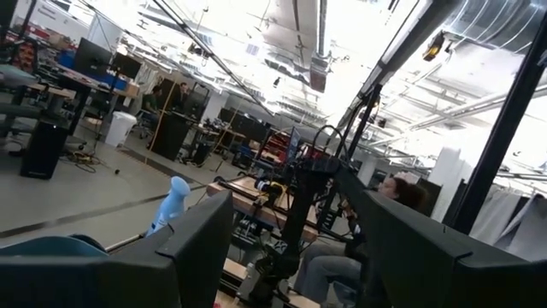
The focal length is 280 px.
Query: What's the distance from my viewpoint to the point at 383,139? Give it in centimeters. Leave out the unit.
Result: 535.7
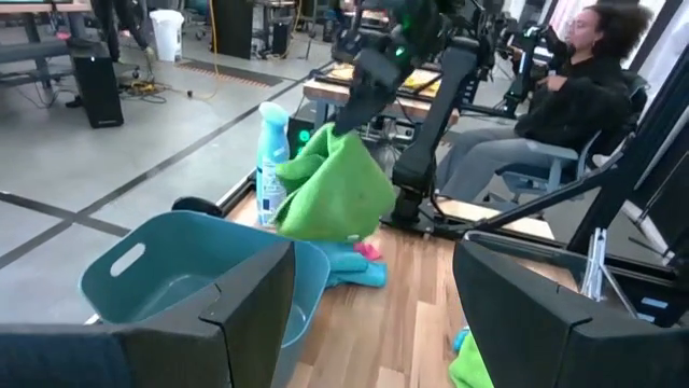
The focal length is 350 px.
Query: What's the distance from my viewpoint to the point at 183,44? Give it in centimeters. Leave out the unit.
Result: 540.5
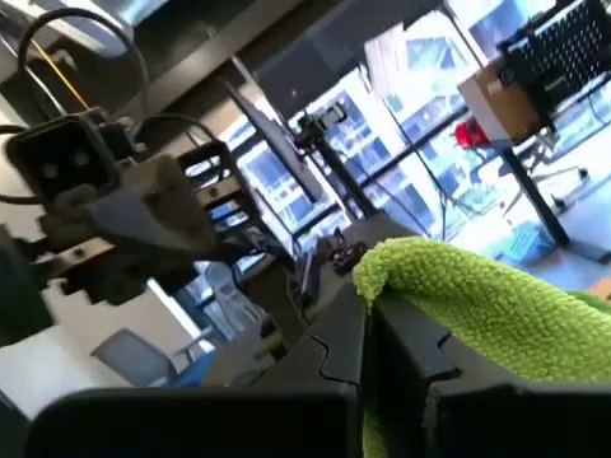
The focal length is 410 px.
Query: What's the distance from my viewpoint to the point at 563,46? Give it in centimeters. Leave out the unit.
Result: 180.7
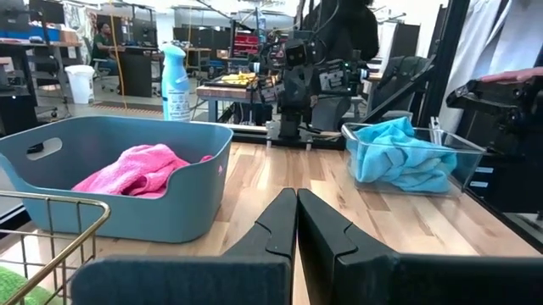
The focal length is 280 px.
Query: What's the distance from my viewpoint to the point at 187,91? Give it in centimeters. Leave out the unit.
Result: 63.8
